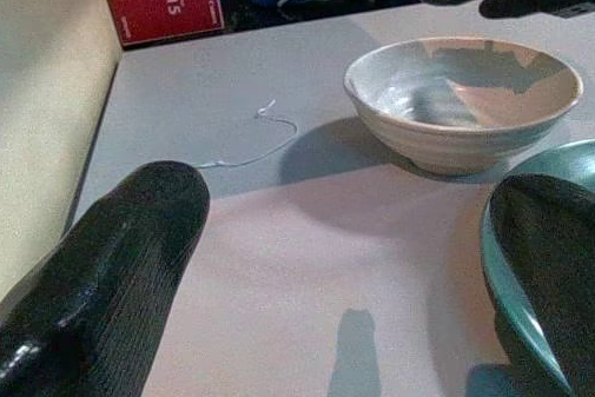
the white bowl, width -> 13.4 centimetres
